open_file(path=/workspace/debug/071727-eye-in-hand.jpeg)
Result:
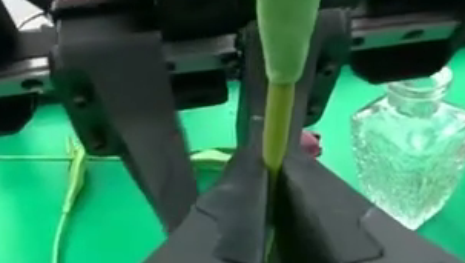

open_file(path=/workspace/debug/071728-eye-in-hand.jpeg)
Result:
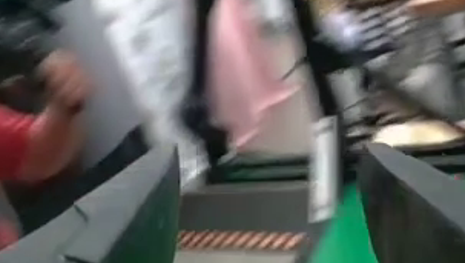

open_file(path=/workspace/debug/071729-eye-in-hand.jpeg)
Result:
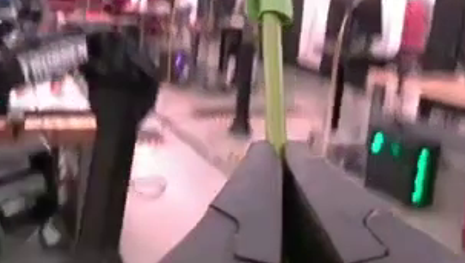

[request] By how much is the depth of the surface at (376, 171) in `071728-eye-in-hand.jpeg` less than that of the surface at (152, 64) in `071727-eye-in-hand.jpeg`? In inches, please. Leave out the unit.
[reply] 1.1
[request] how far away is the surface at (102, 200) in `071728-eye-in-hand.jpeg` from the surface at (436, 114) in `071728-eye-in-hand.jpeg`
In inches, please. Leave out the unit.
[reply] 27.2
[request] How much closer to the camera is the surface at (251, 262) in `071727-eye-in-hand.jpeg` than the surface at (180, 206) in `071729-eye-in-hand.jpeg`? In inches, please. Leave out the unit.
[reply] 121.5
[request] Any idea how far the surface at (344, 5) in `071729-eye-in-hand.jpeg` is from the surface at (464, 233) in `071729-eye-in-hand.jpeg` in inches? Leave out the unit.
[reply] 82.1
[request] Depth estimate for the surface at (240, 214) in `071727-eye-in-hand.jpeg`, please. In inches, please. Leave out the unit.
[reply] 2.9
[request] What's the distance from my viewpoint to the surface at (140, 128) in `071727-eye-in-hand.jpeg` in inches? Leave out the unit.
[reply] 5.1
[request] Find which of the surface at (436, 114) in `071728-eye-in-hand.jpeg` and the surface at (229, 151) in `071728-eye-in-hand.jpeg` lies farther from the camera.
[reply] surface at (229, 151) in `071728-eye-in-hand.jpeg`
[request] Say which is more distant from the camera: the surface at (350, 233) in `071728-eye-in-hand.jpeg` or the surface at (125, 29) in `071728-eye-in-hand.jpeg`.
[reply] surface at (125, 29) in `071728-eye-in-hand.jpeg`
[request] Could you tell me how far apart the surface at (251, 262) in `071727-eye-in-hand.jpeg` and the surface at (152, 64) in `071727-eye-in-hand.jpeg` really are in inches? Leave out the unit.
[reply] 3.0
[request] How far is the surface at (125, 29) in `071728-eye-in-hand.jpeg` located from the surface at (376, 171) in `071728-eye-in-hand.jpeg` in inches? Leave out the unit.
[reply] 117.5
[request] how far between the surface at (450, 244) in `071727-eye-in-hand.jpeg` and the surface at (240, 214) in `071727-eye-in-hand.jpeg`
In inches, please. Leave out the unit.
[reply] 14.0
